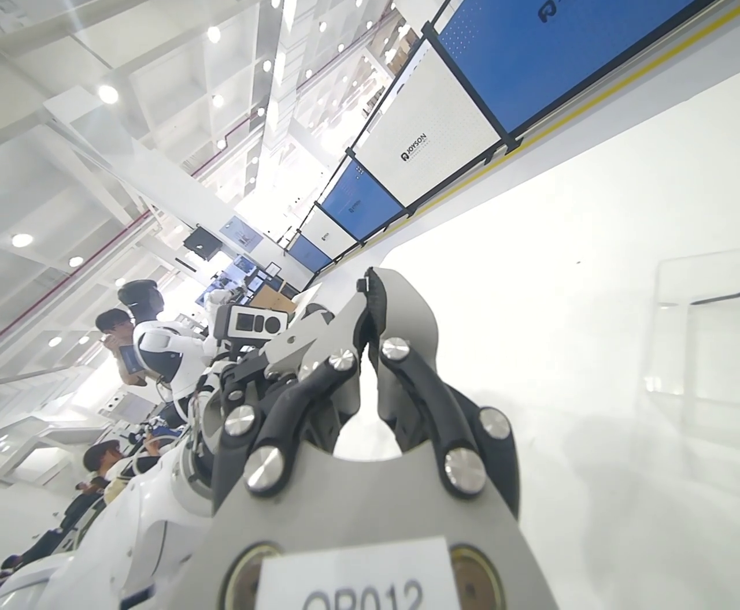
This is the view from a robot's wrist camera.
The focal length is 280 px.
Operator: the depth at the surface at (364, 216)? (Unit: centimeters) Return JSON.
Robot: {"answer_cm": 343.4}
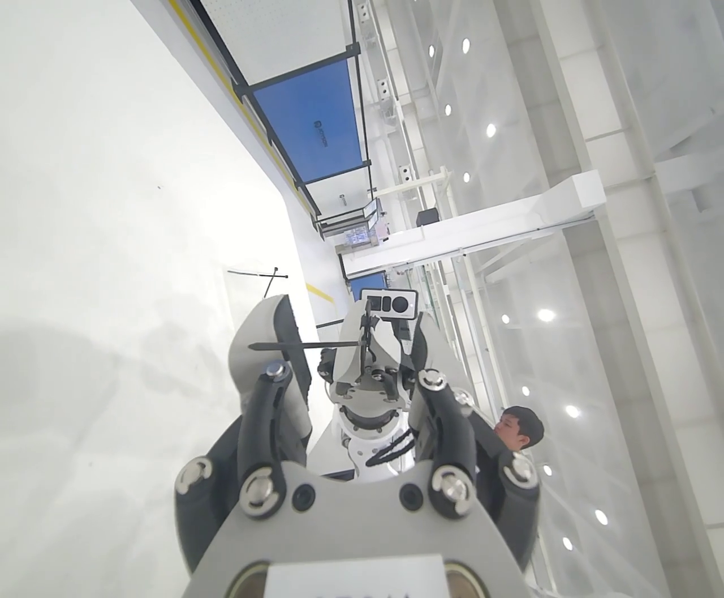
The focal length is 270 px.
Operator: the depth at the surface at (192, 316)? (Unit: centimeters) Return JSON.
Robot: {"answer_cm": 26.5}
